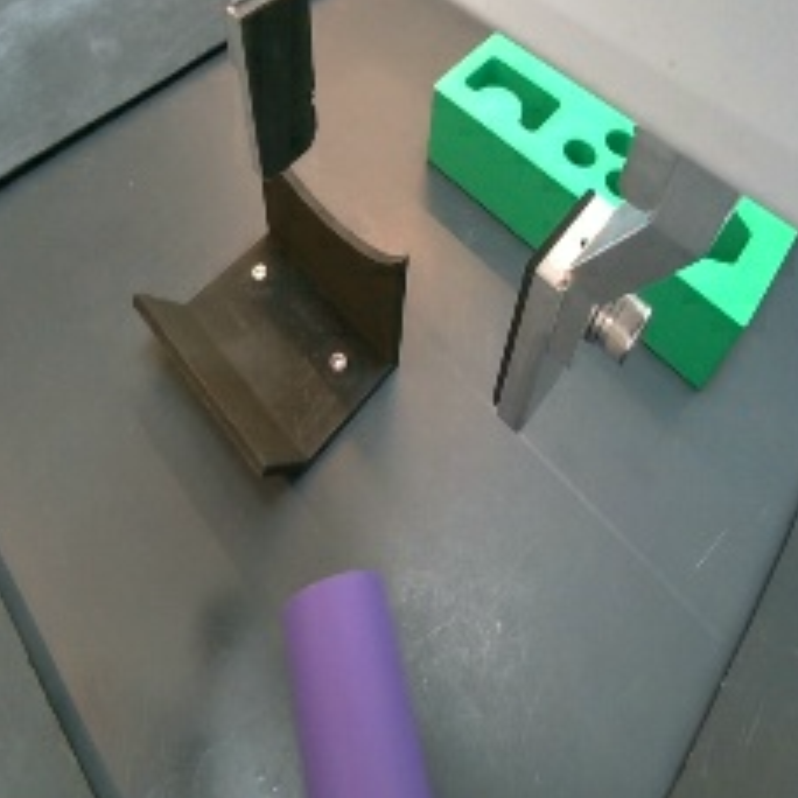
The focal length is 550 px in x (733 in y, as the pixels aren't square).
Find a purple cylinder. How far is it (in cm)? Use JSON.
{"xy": [355, 691], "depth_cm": 22.2}
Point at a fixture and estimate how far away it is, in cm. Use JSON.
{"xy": [281, 341], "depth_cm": 34.1}
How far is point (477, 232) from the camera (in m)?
0.396
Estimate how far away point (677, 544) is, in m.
0.295
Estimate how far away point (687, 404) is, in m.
0.334
